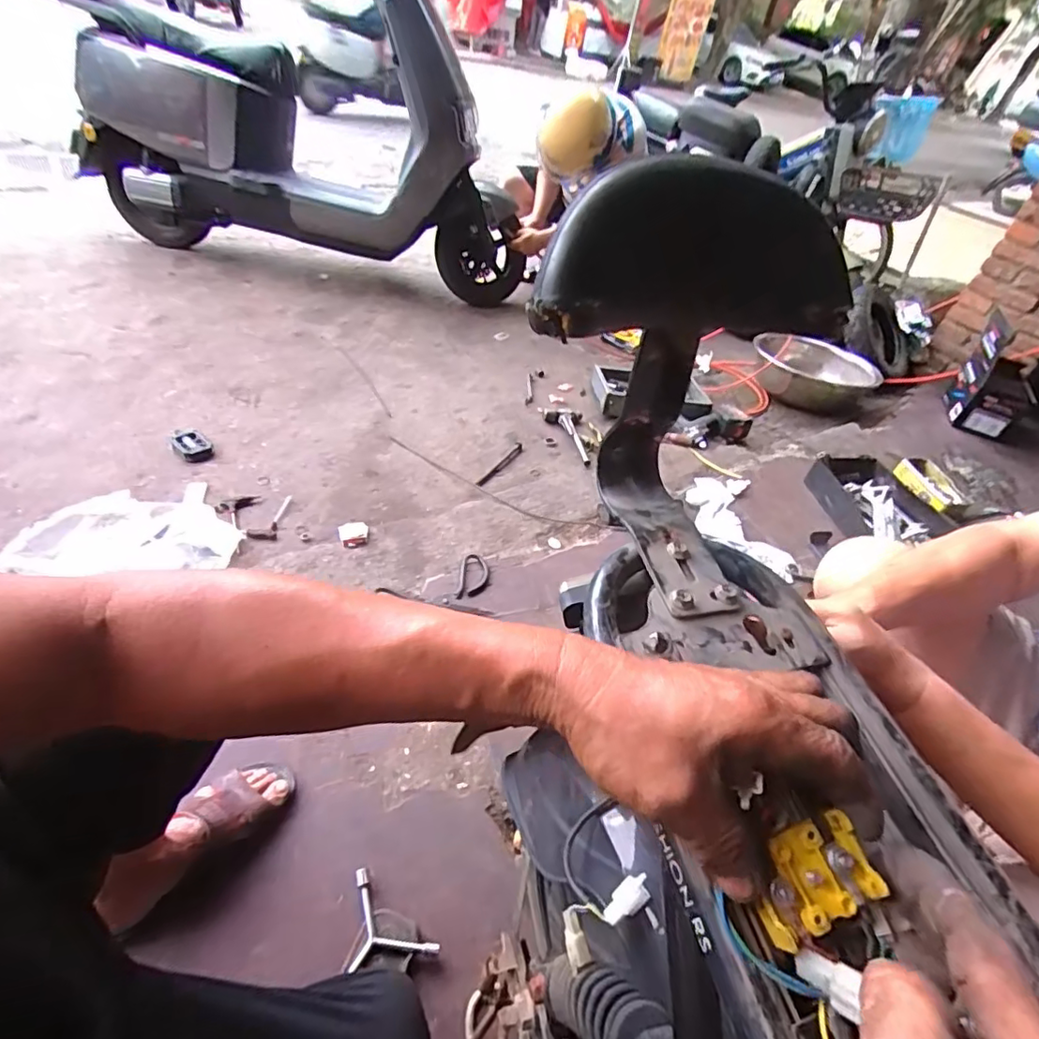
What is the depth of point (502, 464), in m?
1.448
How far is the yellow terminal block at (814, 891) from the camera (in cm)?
24.2
